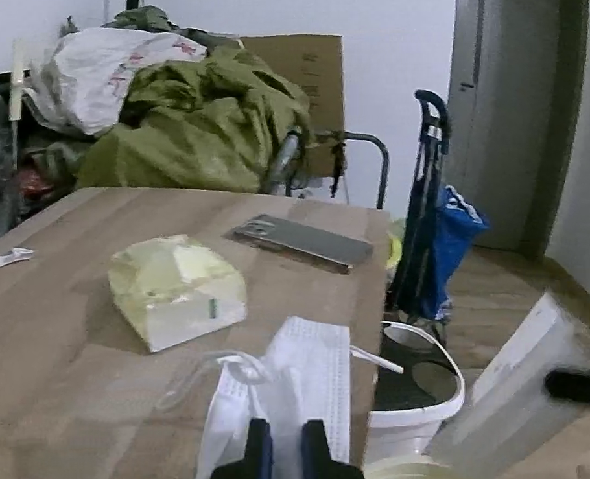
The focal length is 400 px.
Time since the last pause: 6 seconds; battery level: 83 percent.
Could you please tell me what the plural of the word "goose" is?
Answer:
The plural of "goose" is "geese".
How far is the wooden table seen at (28, 406) from where the picture was taken (metres)? Leave out the unit.
Answer:
0.24
how much farther is the yellow tissue pack seen at (176, 288) compared to the plastic bag seen at (515, 398)
Give it in metres. Leave out the unit.
Answer:
0.11
How much farther into the scene does the point at (476, 65) lie than the point at (270, 57) (metres)? Leave out the unit.
Answer:
0.29
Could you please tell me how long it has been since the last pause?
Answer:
It has been 6 seconds since the last pause.
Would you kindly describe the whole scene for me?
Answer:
A wooden-topped table holds a white face mask, a pale yellow packet and a phone, with the gripper at the mask. Behind the table is a pile of bags and green fabric near a cardboard box. To the right are a folded trolley with a blue bag, a white bin and a grey door.
Is the phone seen at (300, 241) or the point at (451, 181) the nearer one?
Answer:
phone seen at (300, 241)
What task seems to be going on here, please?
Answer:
Picking up a face mask
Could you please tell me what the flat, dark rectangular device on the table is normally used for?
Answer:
Calls, messages and apps
